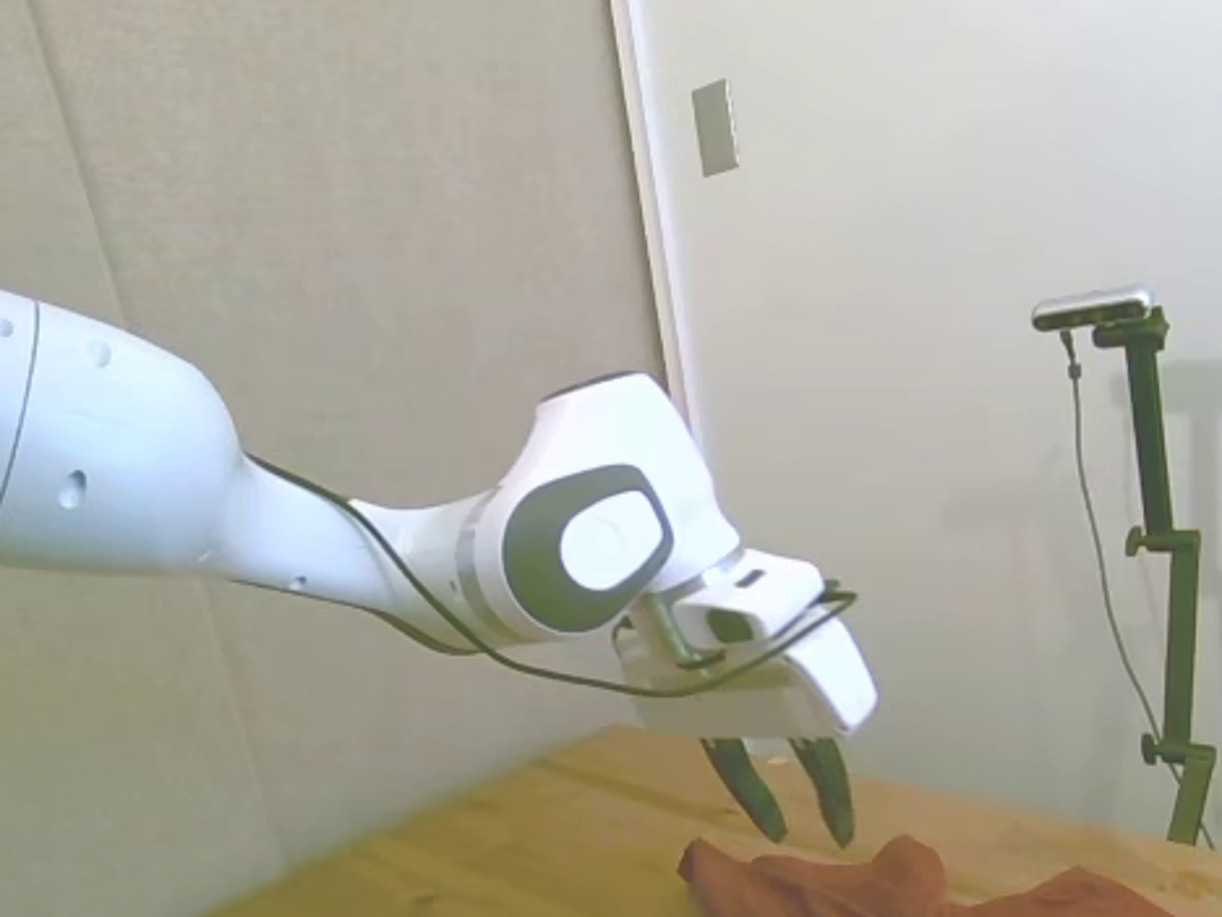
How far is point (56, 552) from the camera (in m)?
0.430
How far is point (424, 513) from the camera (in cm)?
65.2
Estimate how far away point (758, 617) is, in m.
0.625
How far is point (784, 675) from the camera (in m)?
0.663
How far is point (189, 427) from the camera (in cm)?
44.0
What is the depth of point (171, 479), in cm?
43.5
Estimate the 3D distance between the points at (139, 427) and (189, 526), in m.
0.047
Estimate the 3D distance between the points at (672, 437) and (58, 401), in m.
0.319
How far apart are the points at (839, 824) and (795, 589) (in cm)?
18.5
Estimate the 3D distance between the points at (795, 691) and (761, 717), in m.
0.046
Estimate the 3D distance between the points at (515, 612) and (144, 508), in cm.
19.7
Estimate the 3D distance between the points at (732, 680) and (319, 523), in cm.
27.0
